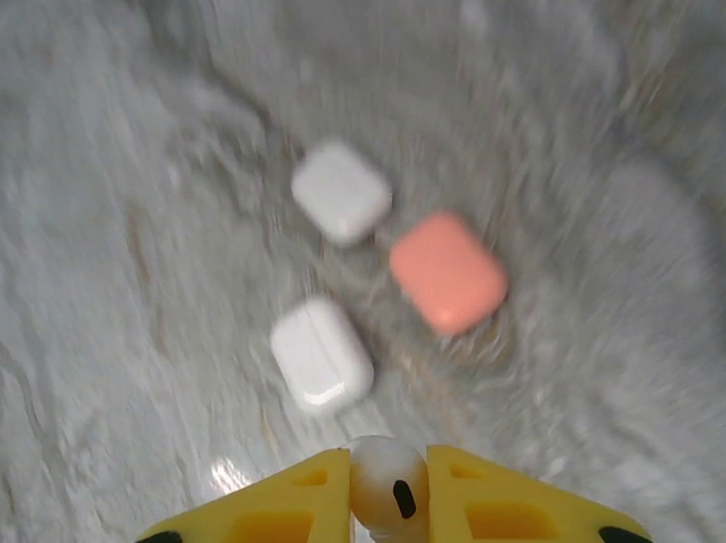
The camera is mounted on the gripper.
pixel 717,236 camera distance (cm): 23.1
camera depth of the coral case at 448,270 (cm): 25.0
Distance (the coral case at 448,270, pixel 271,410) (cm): 12.4
